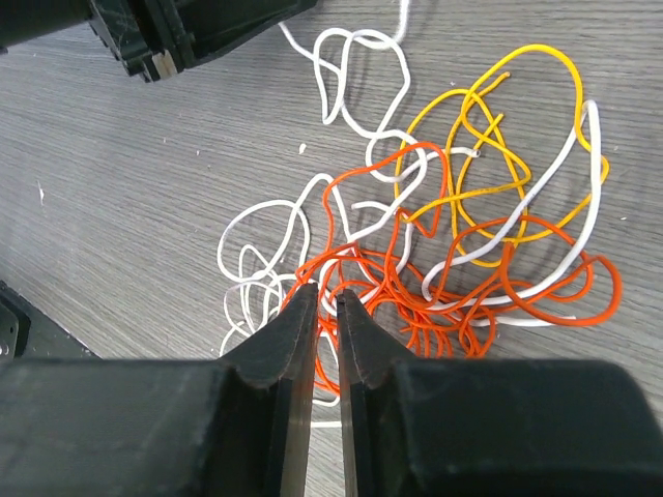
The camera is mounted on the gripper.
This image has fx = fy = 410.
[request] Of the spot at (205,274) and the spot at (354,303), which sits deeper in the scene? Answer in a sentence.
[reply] The spot at (205,274) lies farther out.
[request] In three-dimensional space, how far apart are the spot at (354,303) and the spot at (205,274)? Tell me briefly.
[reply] About 6.1 inches.
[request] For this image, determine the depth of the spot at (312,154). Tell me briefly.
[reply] 8.4 inches.
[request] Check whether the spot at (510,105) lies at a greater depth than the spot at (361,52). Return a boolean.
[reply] False
